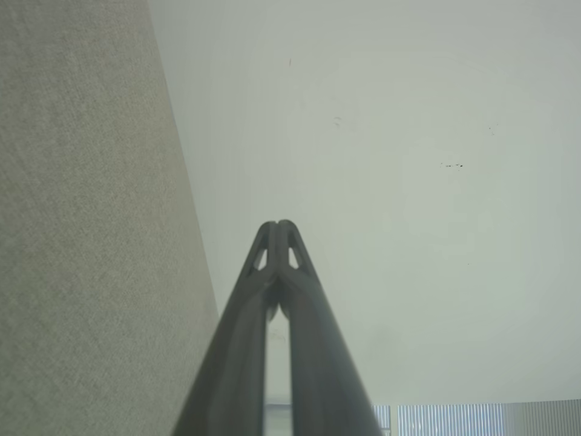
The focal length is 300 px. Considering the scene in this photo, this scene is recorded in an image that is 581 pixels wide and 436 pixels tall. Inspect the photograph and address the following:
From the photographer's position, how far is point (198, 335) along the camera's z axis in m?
0.411

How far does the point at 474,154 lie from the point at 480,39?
216mm

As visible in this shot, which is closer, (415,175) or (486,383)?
(415,175)

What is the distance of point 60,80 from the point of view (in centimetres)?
16.9

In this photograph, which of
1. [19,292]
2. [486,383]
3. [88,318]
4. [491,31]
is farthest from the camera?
[486,383]

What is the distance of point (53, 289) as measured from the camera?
0.552 feet

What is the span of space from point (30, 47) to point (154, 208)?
15.8cm

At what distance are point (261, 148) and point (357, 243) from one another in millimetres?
333

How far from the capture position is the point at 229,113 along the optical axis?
0.550 m

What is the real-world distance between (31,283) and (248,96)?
460 millimetres

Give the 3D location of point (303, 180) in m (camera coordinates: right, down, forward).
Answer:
(0.026, -0.079, 0.632)

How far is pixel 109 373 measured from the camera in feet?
0.719

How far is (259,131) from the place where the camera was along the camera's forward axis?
571 mm

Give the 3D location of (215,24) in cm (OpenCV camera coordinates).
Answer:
(-12.1, -31.3, 46.8)

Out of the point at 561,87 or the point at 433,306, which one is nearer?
the point at 561,87

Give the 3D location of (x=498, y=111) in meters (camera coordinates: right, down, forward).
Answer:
(0.392, -0.201, 0.545)

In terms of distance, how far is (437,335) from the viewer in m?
0.895

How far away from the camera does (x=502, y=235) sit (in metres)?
0.718

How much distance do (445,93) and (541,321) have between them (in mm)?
766

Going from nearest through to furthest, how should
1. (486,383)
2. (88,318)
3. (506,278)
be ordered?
(88,318) → (506,278) → (486,383)

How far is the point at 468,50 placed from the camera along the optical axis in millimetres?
485

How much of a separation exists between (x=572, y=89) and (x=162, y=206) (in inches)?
28.15
